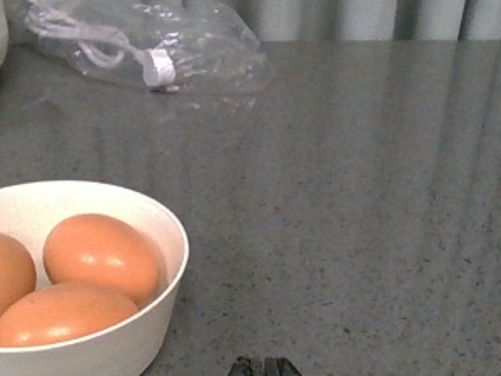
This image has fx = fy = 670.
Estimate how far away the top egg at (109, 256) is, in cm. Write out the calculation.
Real size ~ 5.2 cm
Edges: (45, 239), (160, 271)
Apparent size = sqrt((160 - 45)**2 + (271 - 239)**2) = 119 px
Depth = focal length * real size / apparent size = 670 * 5.2 / 119 = 29.3 cm
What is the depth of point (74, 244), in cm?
27.7
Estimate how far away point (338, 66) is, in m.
0.608
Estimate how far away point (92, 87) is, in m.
0.562
